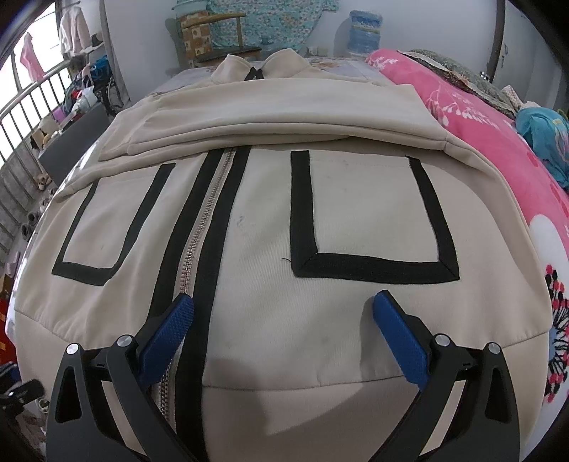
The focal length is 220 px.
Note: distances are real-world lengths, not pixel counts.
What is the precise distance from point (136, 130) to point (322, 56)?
6.214ft

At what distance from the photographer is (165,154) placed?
0.184 metres

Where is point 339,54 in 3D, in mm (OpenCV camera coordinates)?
(490, -1527, 1337)

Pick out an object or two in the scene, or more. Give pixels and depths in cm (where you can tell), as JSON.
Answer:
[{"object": "water jug", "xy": [362, 32]}, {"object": "zip", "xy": [202, 227], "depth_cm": 13.9}, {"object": "jacket", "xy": [270, 220], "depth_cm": 13.9}, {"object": "sleeves", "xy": [284, 117], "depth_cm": 17.4}, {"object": "pink quilt", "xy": [479, 117]}]

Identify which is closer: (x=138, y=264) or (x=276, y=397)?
(x=276, y=397)

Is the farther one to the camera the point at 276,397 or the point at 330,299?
the point at 330,299

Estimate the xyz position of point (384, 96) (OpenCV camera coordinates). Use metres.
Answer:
(0.136, -0.182, 0.223)

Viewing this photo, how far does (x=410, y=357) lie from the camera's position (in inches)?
2.55

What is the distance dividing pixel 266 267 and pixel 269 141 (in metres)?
0.120

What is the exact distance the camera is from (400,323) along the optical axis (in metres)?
0.078

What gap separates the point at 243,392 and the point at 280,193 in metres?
0.126

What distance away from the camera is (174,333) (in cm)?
8.3

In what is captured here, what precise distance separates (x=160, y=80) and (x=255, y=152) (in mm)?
1810

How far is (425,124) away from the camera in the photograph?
16.4cm

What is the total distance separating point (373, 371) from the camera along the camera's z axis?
8.5 cm

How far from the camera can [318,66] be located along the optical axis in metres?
0.409

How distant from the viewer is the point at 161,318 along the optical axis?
81 millimetres

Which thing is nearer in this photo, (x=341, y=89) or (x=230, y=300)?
(x=230, y=300)
